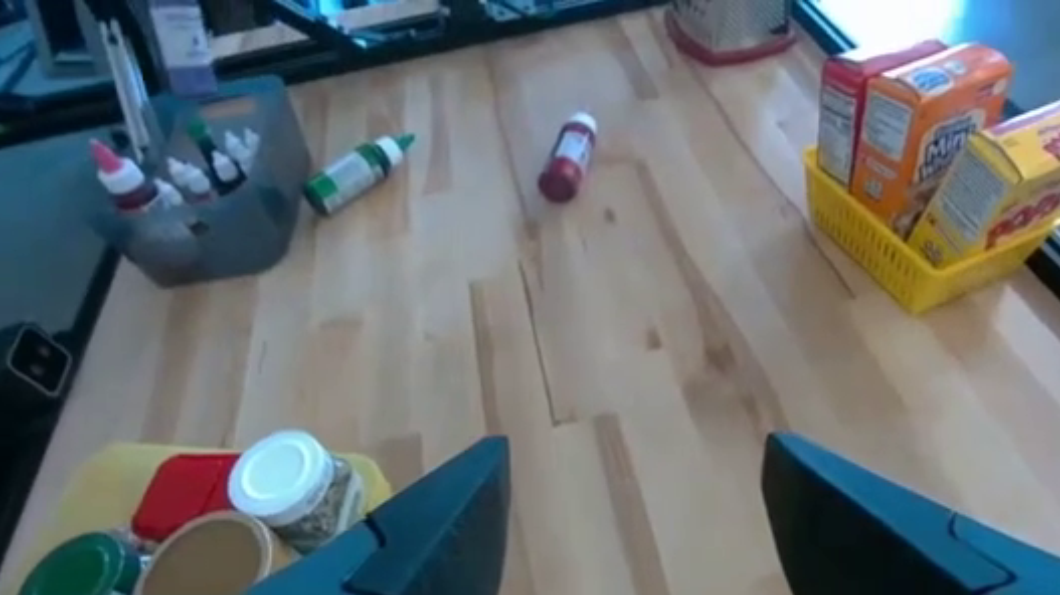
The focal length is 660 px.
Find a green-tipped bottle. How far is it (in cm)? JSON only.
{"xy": [359, 171], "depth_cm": 60.3}
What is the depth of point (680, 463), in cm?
40.4
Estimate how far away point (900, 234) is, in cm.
44.4
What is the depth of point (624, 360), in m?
0.46
